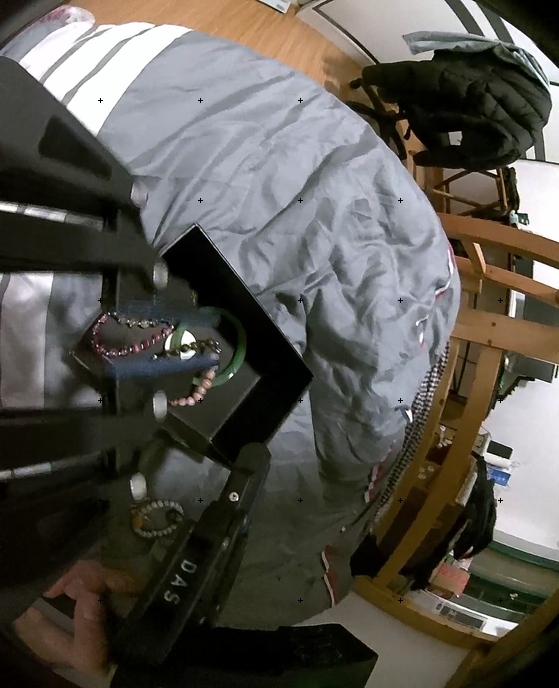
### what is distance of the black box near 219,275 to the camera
19.0 cm.

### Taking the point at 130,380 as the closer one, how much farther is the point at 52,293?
8.2 cm.

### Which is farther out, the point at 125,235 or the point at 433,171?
The point at 433,171.

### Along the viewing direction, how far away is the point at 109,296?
6.7 cm.

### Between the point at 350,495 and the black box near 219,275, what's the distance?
44.3 cm.

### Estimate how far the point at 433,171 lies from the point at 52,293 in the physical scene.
249.2 cm.

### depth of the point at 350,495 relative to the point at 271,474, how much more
11.2 cm.

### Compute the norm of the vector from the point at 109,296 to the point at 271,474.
30.3 cm.

